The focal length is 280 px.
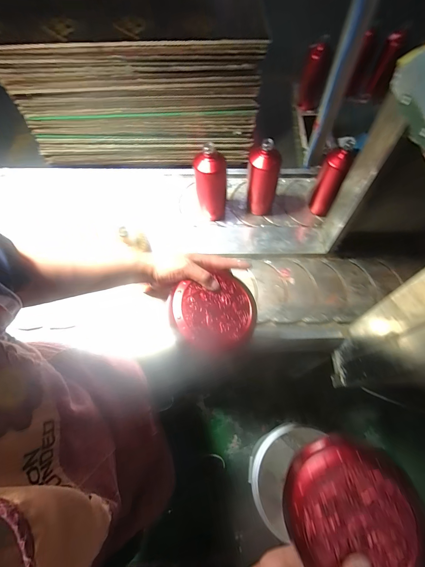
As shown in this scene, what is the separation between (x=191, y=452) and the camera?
1143mm

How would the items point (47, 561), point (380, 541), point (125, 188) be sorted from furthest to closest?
1. point (125, 188)
2. point (380, 541)
3. point (47, 561)

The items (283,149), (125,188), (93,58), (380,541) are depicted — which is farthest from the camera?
(283,149)

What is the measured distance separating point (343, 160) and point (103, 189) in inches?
28.25

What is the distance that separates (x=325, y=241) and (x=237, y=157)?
1150 millimetres

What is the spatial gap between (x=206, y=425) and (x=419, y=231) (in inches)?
41.59

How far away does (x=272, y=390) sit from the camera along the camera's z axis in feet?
3.81

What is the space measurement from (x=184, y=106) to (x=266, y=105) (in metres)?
0.73

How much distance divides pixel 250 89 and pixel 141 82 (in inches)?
20.49

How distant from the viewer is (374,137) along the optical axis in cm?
49.5

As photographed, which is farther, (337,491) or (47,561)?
(337,491)

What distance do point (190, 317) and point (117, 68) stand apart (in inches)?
54.28

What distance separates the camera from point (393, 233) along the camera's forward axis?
0.68 m

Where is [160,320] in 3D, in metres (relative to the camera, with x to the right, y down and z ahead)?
(-0.131, 0.098, 0.716)

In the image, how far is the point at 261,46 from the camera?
1219 mm

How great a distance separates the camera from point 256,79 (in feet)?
4.49

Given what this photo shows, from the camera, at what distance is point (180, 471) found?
1.11 meters

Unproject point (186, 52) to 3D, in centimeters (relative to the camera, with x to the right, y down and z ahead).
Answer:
(-10.7, -98.0, 124.7)

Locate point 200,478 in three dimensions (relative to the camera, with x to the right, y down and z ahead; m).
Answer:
(-0.043, 0.789, 1.082)

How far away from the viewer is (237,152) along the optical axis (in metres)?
1.66

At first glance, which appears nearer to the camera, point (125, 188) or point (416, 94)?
point (416, 94)

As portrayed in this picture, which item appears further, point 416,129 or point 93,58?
point 93,58

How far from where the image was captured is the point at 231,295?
429mm
